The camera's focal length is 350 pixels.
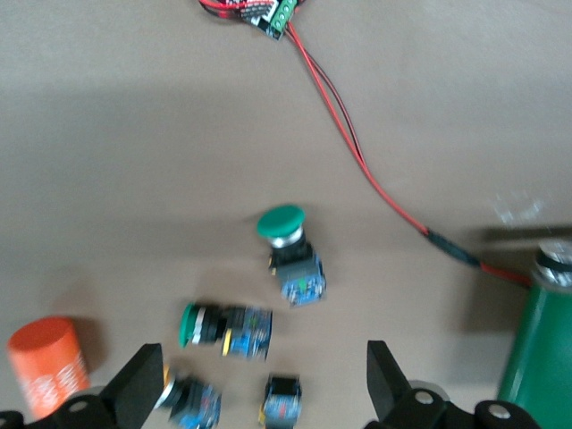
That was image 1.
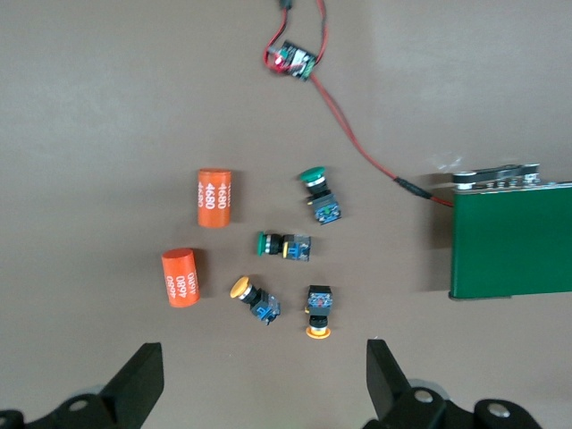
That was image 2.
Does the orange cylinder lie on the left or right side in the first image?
left
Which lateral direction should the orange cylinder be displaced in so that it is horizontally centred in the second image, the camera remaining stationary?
right
